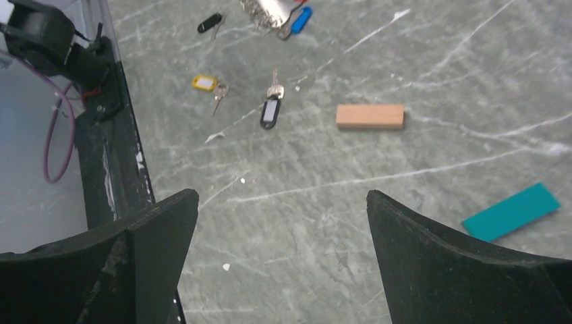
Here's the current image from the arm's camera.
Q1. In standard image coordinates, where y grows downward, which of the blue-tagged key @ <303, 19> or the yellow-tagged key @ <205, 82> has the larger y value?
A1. The yellow-tagged key.

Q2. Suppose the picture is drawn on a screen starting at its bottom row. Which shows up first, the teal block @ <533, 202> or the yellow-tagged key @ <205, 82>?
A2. The teal block.

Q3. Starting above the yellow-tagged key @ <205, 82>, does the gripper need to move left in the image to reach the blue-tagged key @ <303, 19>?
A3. No.

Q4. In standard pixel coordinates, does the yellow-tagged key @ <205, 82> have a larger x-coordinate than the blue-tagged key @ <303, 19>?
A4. No.

